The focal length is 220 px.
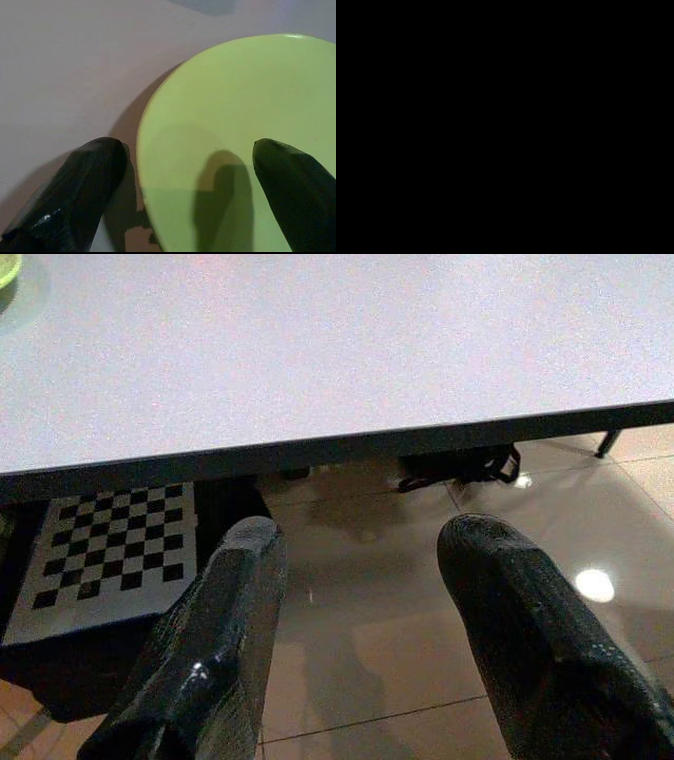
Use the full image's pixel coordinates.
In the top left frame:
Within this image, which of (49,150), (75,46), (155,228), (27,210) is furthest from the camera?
(75,46)

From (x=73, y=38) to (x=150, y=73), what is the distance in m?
0.05

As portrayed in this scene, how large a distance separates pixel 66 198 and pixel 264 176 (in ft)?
0.24

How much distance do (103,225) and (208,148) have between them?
59 millimetres

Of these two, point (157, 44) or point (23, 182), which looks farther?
point (157, 44)

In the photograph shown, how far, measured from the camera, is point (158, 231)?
3.18 inches

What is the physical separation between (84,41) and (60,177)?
0.310ft

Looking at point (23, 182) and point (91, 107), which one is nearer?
point (23, 182)

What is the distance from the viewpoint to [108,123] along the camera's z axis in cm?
11.3

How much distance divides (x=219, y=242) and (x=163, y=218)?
0.089ft

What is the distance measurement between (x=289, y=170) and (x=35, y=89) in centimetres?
12.2

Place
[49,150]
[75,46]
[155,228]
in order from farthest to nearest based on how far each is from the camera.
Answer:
[75,46]
[49,150]
[155,228]

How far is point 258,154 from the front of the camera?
9.3 centimetres

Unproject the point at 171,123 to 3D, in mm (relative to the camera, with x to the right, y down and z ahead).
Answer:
(1, -1, 104)

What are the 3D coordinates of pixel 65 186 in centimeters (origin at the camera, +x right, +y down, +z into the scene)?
(-3.0, 1.8, 6.4)

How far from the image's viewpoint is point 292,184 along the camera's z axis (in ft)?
0.24

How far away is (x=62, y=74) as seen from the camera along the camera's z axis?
119mm

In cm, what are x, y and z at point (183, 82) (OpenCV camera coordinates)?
(0.8, -2.3, 11.3)

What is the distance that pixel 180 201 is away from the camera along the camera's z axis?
0.302ft

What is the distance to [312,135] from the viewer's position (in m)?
0.12

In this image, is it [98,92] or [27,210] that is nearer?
[27,210]

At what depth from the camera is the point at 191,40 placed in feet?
0.49

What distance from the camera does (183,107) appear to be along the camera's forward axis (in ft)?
0.36
